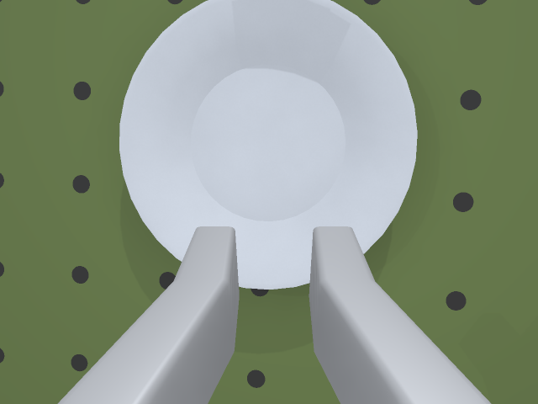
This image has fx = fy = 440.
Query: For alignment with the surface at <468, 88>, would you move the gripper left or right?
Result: Right
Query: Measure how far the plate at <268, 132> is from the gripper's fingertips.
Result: 0.14 metres
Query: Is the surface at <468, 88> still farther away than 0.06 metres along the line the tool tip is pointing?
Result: Yes
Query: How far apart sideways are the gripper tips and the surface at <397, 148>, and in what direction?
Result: Right: 0.06 metres
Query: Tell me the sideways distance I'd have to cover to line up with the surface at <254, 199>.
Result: Left: 0.01 metres
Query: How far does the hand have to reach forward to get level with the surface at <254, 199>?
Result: 0.12 metres
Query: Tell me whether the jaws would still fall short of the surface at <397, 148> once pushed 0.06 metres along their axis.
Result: Yes
